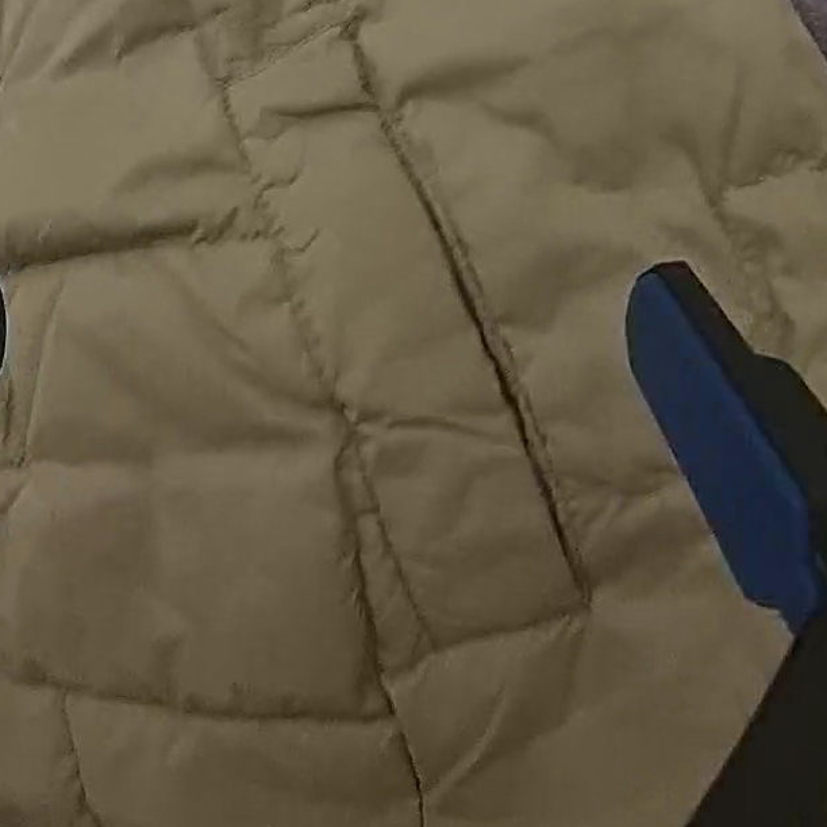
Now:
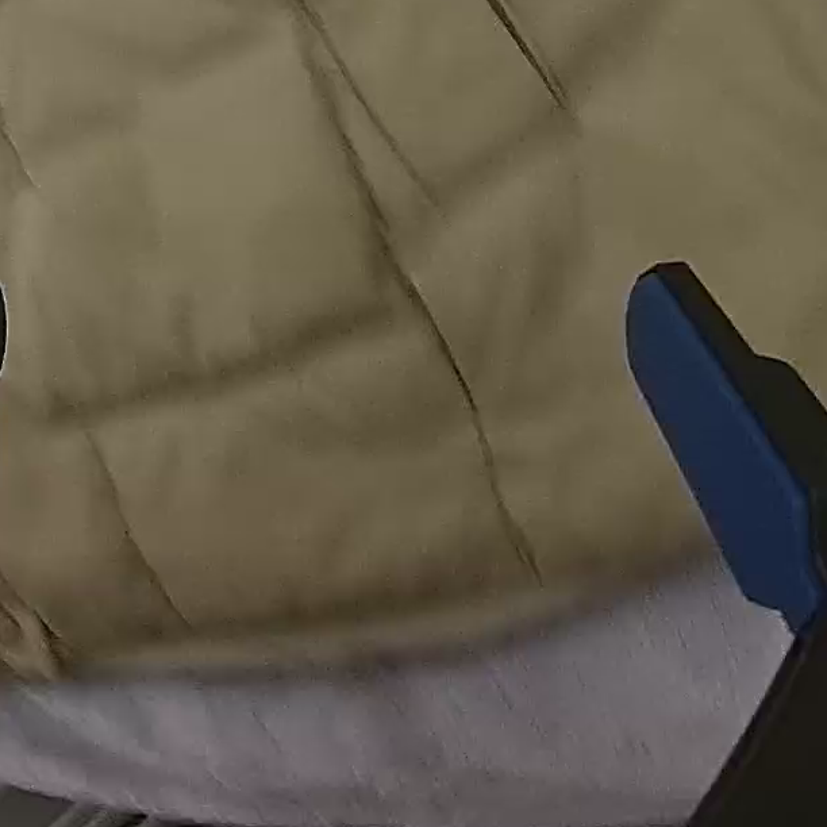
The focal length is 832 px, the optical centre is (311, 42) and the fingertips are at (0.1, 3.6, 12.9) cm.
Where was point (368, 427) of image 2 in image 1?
[322, 788]
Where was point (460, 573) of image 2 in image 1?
out of view
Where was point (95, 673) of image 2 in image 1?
out of view
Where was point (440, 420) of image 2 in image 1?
[389, 801]
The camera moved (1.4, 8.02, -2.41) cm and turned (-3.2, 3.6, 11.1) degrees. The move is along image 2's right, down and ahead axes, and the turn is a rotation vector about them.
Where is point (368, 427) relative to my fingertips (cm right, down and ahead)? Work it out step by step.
Match in image 1: (322, 788)
Lens distortion: too large to triangulate
Depth by eye ≈ 17.2 cm
Right of the camera ≈ 1.3 cm
Down from the camera ≈ 8.7 cm
From the fingertips = (right, down, depth) - fingertips = (1.3, 8.7, 17.2) - (0.1, 3.6, 12.9) = (1.2, 5.1, 4.3) cm
Is that point where the fingertips would close? no
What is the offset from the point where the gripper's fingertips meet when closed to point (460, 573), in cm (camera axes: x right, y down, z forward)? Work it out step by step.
Match in image 1: out of view, so can't triangulate
Depth by eye ≈ 15.8 cm
Right of the camera ≈ 3.4 cm
Down from the camera ≈ 12.0 cm
From the fingertips = (right, down, depth) - fingertips = (3.4, 12.0, 15.8) - (0.1, 3.6, 12.9) = (3.3, 8.4, 2.9) cm
Is that point where the fingertips would close? no
